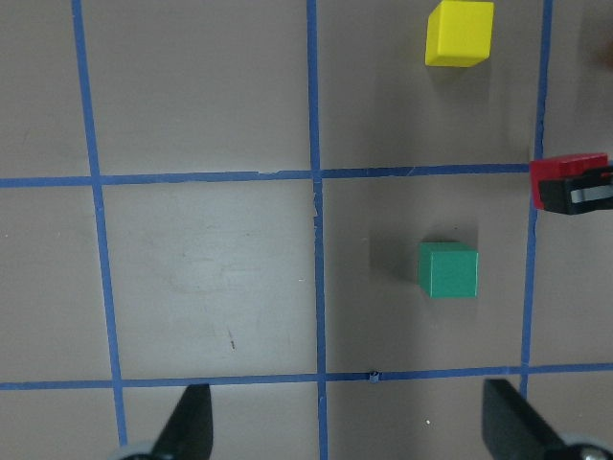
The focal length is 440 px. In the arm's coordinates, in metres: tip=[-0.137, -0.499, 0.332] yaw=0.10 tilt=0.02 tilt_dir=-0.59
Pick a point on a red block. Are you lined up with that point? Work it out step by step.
Red block: pixel (569, 165)
Going straight down, the gripper lands at: (317, 244)
Gap right in the image ~ 0.225 m
Gap up in the image ~ 0.081 m
Image right, in the arm's axes = (cos(yaw), sin(yaw)) = (cos(0.10), sin(0.10)) = (0.995, 0.100)
Image up, in the arm's axes = (-sin(yaw), cos(yaw)) = (-0.100, 0.995)
Move = gap right * image right + gap up * image up = 0.225 * (0.995, 0.100) + 0.081 * (-0.100, 0.995) = (0.216, 0.103) m
Goal = tip + move = (-0.137, -0.499) + (0.216, 0.103) = (0.079, -0.396) m
Distance to move = sqrt(0.216**2 + 0.103**2) = 0.239 m
Lined up (within 0.02 m)? 0.239 >= 0.02, so no
